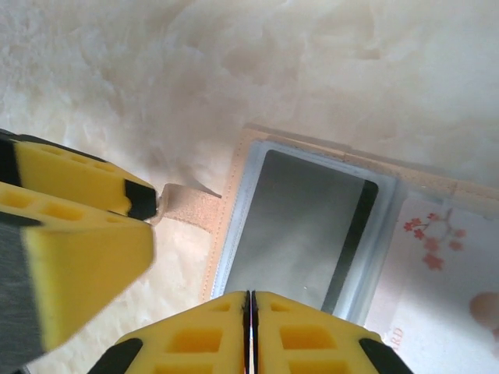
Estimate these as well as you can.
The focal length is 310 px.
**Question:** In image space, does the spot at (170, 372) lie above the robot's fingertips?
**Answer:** No.

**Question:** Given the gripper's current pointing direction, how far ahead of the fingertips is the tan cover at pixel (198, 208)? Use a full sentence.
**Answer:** Counting only the direction the gripper points, the tan cover is ahead of the jaw tips by 3.7 inches.

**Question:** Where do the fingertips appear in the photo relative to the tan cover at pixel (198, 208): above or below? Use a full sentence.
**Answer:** In the photo, the fingertips are below the tan cover at pixel (198, 208).

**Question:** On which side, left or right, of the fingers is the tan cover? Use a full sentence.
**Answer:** Compared with the jaws, the tan cover is off to the left.

